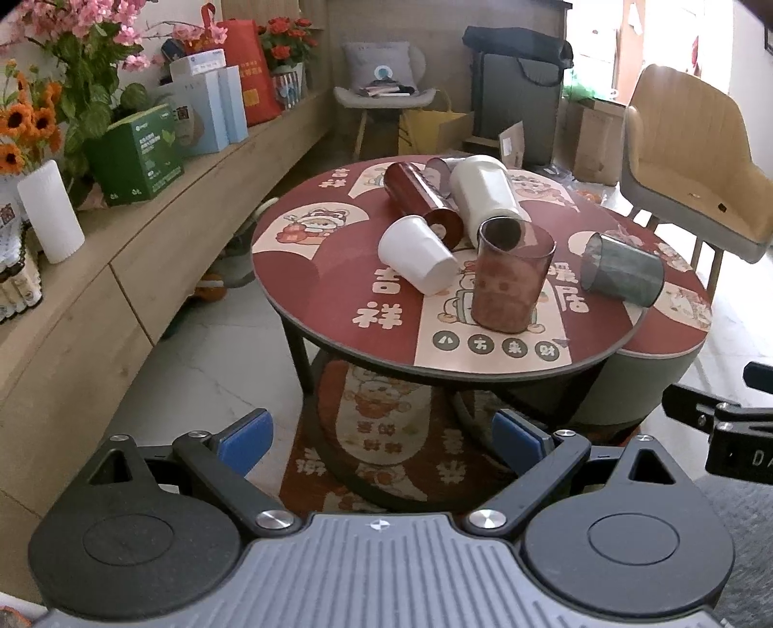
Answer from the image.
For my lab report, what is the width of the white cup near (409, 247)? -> Around 2.1 in.
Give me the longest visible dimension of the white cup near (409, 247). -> Around 3.3 in.
